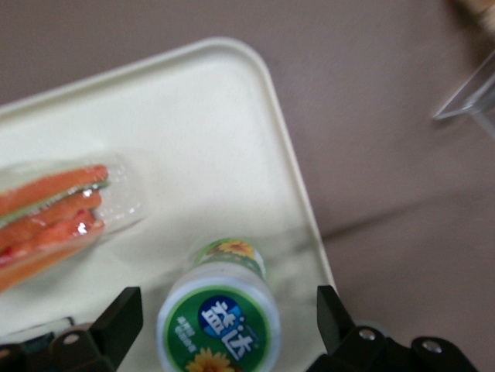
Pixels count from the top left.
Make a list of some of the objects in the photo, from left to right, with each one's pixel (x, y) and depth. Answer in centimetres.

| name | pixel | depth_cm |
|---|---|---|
| plastic wrapped sandwich | [50, 211] | 16.6 |
| white tray | [201, 124] | 20.6 |
| clear plastic container | [475, 98] | 20.0 |

